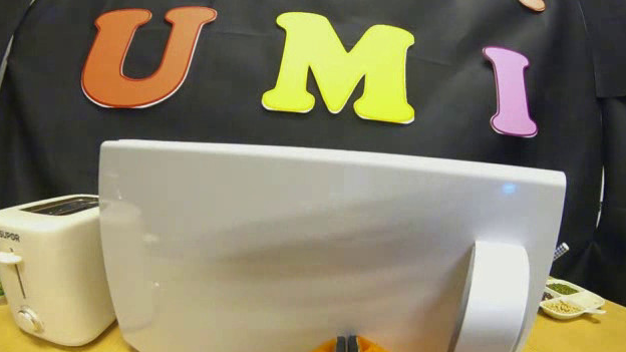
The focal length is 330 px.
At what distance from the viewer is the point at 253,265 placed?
156 mm

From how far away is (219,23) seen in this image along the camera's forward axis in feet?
2.01

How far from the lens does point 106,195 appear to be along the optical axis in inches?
8.51

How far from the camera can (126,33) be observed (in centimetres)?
57.1

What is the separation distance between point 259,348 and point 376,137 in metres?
0.56

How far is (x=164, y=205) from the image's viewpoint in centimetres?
18.3

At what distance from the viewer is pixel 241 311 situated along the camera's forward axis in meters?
0.16

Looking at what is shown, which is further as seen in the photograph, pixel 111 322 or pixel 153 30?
pixel 153 30

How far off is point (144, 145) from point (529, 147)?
832 millimetres

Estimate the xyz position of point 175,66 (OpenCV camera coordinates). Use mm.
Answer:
(-294, -261, 595)

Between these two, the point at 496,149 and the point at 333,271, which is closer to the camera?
the point at 333,271

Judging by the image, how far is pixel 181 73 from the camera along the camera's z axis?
59.7 cm

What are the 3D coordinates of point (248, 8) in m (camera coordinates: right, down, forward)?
(-0.157, -0.426, 0.622)

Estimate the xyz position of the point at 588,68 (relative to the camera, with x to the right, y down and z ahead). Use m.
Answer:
(0.873, -0.431, 0.703)

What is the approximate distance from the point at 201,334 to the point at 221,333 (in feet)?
0.07

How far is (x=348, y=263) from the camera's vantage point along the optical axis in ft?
0.45

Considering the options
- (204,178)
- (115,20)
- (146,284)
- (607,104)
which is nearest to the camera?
(204,178)

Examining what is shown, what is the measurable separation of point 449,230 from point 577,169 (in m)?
0.92

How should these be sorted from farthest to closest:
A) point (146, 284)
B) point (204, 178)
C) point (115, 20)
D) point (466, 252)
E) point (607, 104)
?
1. point (607, 104)
2. point (115, 20)
3. point (146, 284)
4. point (204, 178)
5. point (466, 252)

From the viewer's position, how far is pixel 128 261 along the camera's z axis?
0.21 meters

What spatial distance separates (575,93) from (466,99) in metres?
0.45

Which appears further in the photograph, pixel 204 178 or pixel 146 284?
pixel 146 284

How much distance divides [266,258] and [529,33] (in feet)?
3.27
